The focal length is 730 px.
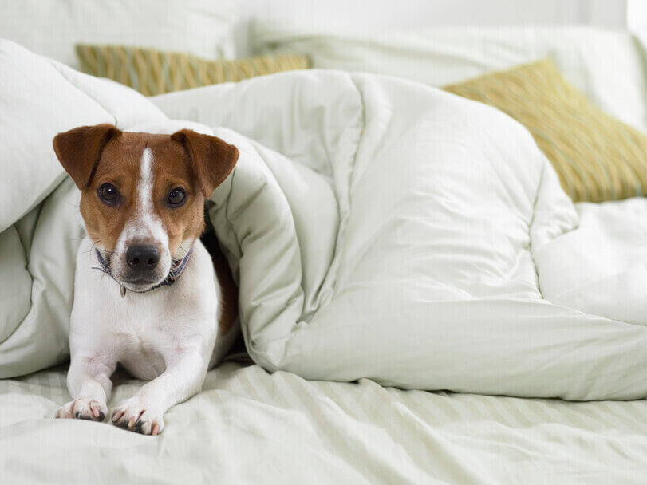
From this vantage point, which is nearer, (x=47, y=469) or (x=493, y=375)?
(x=47, y=469)

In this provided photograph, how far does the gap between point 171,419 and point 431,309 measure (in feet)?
1.57

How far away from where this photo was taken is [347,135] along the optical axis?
68.1 inches

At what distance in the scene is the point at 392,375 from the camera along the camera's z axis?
1271mm

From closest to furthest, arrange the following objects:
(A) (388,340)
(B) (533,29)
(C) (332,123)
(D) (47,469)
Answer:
1. (D) (47,469)
2. (A) (388,340)
3. (C) (332,123)
4. (B) (533,29)

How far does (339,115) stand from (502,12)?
6.17ft

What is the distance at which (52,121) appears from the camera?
4.51 ft

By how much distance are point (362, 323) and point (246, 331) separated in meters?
0.28

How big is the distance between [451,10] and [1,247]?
2.44m

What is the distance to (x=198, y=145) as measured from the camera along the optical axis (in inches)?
50.2

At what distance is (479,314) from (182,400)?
20.8 inches

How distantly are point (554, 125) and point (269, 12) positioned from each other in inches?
51.1

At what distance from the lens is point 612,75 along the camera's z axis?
2758 millimetres

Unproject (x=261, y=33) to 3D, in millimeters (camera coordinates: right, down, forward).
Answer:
(-231, -774, 2710)

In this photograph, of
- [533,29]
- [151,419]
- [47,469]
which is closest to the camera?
[47,469]

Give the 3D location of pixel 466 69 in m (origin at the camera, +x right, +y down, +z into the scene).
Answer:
(0.52, -0.64, 2.67)

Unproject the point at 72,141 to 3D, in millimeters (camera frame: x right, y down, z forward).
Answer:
(-421, -169, 1226)

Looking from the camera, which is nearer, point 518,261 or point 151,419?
point 151,419

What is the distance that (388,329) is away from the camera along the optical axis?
1282mm

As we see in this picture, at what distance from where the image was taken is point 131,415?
1.08m

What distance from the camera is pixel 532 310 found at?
4.13 ft

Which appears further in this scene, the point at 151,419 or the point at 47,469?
the point at 151,419

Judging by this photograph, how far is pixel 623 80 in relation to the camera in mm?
2791
